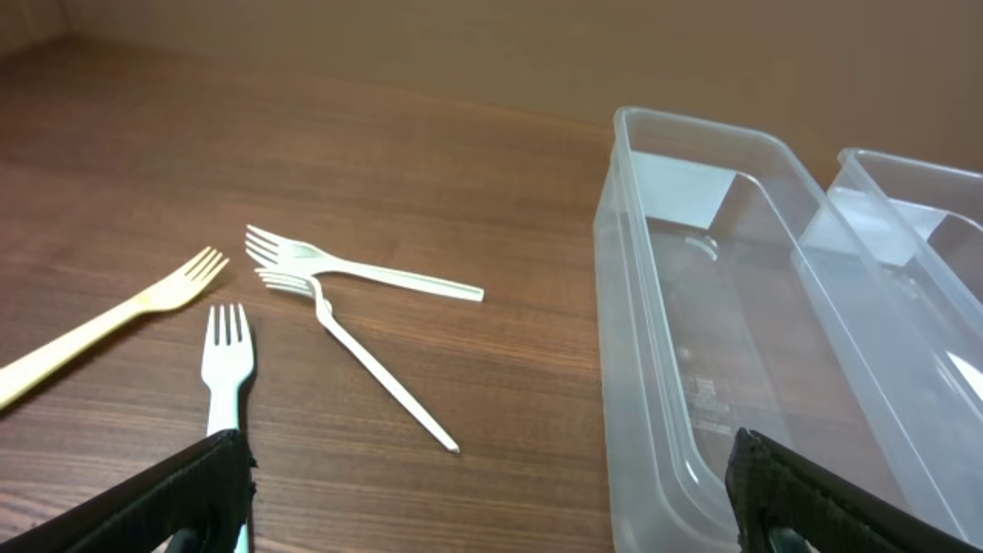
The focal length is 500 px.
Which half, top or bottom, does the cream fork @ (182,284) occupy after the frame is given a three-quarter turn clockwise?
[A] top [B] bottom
B
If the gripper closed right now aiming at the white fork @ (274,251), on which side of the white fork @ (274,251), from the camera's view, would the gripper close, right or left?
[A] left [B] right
B
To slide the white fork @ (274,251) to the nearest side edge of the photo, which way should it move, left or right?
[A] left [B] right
A
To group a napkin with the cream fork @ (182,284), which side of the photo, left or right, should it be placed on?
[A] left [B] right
A
